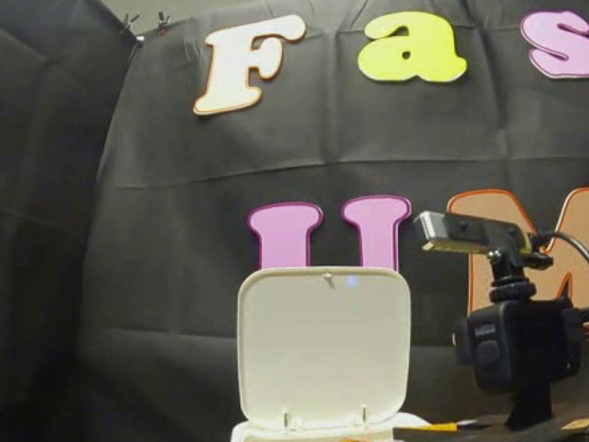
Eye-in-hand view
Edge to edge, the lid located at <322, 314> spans 18.9 centimeters.
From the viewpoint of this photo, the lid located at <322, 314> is 43.5 centimeters away.
